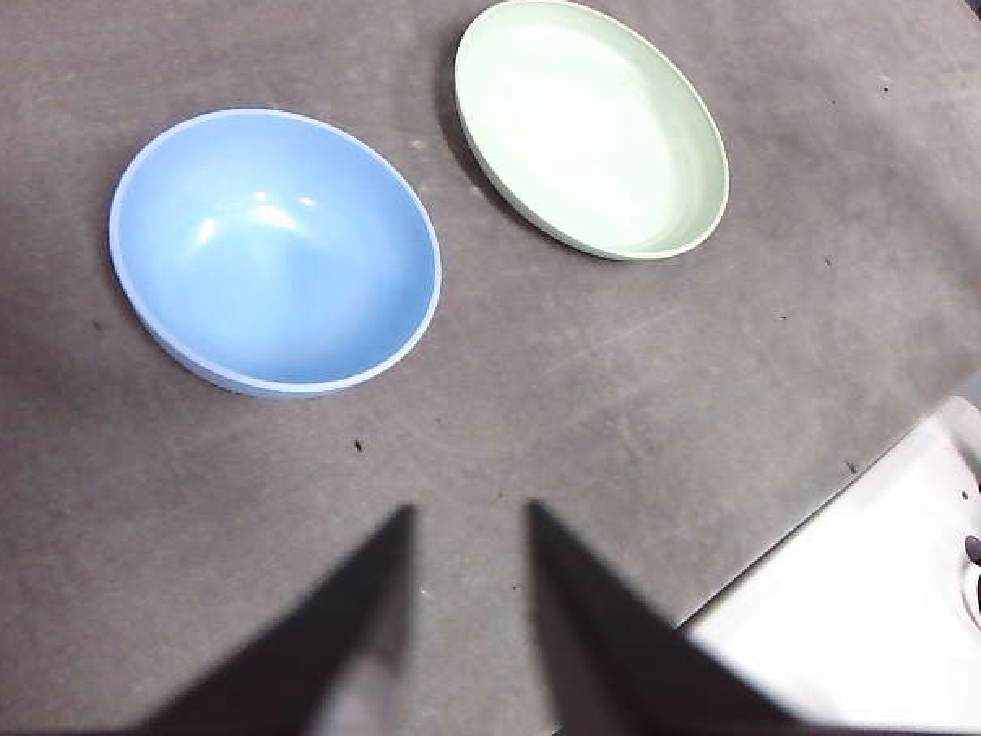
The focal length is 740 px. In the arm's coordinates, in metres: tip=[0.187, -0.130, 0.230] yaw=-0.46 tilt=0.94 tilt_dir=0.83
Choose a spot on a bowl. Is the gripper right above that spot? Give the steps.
Bowl: pixel (275, 252)
Where the gripper would land: (291, 674)
Error right in the image ≈ -0.032 m
Error up in the image ≈ 0.183 m
Image right, in the arm's axes = (cos(yaw), sin(yaw)) = (cos(-0.46), sin(-0.46)) = (0.896, -0.444)
Image up, in the arm's axes = (-sin(yaw), cos(yaw)) = (0.444, 0.896)
Move = error right × image right + error up × image up = -0.032 × (0.896, -0.444) + 0.183 × (0.444, 0.896) = (0.053, 0.178) m
New position = tip + move = (0.187, -0.130) + (0.053, 0.178) = (0.240, 0.048) m
Length of the move = √(0.053² + 0.178²) = 0.186 m
Lined up (within 0.02 m)? 0.186 ≥ 0.02, so no
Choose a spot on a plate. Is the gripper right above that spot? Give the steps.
Plate: pixel (590, 127)
Where the gripper would land: (291, 674)
Error right in the image ≈ 0.156 m
Error up in the image ≈ 0.339 m
Image right, in the arm's axes = (cos(yaw), sin(yaw)) = (cos(-0.46), sin(-0.46)) = (0.896, -0.444)
Image up, in the arm's axes = (-sin(yaw), cos(yaw)) = (0.444, 0.896)
Move = error right × image right + error up × image up = 0.156 × (0.896, -0.444) + 0.339 × (0.444, 0.896) = (0.290, 0.234) m
New position = tip + move = (0.187, -0.130) + (0.290, 0.234) = (0.477, 0.104) m
Length of the move = √(0.290² + 0.234²) = 0.373 m
Lined up (within 0.02 m)? 0.373 ≥ 0.02, so no
